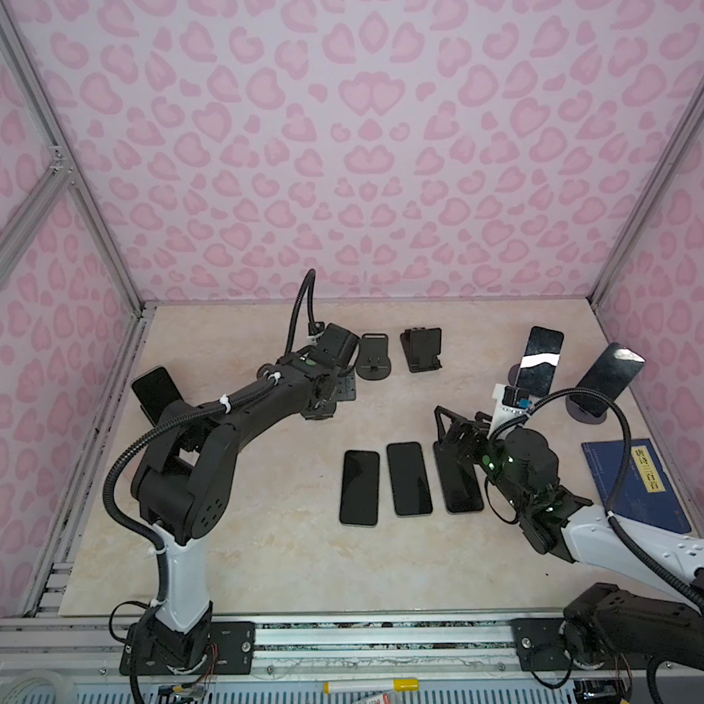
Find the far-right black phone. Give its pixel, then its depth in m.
(611, 373), 0.942 m
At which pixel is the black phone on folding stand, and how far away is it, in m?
(458, 475), 1.022 m
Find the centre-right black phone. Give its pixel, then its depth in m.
(409, 475), 0.929 m
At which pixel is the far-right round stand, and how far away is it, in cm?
(579, 413), 102.6 cm
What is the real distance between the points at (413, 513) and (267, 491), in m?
0.276
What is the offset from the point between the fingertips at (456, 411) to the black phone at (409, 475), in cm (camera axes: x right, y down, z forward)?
-7.5, 13.4, 6.6
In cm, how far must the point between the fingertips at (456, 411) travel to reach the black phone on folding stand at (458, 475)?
22.9
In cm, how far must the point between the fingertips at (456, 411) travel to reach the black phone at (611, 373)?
33.7
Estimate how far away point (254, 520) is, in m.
0.883
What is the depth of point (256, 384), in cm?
62.2
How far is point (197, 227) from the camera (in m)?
1.091
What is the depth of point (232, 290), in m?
1.239
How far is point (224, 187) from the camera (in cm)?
101.8
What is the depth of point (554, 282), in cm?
124.2
